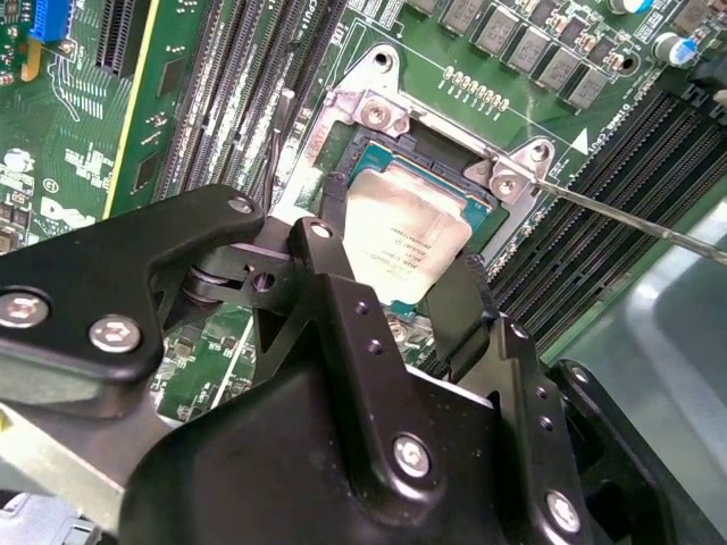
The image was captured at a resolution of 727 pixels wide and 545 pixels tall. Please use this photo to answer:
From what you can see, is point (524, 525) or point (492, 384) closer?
point (524, 525)

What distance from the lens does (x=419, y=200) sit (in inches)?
5.56

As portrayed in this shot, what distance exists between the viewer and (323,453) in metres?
0.063

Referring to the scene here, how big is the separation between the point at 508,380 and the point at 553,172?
0.081 metres

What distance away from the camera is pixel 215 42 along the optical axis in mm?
124

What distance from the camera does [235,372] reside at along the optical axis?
0.201 metres

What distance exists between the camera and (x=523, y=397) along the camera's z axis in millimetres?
88

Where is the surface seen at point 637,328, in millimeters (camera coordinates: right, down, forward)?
(99, 21, 160)

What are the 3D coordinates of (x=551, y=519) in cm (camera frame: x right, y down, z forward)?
(2.8, 3.7, 6.5)

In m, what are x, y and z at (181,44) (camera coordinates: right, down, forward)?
(-0.046, -0.058, 0.114)

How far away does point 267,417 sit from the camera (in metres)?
0.064

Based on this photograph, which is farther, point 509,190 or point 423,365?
point 423,365

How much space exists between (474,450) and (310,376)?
3.2 centimetres

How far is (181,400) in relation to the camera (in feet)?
0.699

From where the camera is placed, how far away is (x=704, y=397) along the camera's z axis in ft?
0.428

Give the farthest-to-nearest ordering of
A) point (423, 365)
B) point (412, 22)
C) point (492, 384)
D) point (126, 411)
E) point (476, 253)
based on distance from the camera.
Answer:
point (423, 365) > point (476, 253) > point (412, 22) > point (492, 384) > point (126, 411)

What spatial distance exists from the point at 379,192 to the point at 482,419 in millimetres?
78

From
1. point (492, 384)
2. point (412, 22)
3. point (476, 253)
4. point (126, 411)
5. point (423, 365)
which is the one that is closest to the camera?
point (126, 411)

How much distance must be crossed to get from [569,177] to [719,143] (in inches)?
1.68

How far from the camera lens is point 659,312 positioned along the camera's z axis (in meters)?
0.157

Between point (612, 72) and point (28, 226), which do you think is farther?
point (28, 226)

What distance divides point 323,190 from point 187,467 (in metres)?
0.094

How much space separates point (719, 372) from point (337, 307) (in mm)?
122
